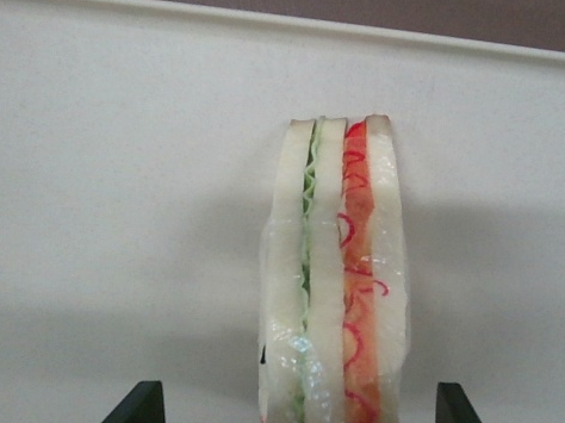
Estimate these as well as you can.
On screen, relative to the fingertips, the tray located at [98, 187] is higher.
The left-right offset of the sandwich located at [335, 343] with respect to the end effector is 1.1cm right.
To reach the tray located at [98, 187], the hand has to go left.
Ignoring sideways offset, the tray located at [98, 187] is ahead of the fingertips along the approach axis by 6.2cm.
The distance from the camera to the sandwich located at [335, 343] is 14.4cm.
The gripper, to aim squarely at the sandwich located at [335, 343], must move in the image up.
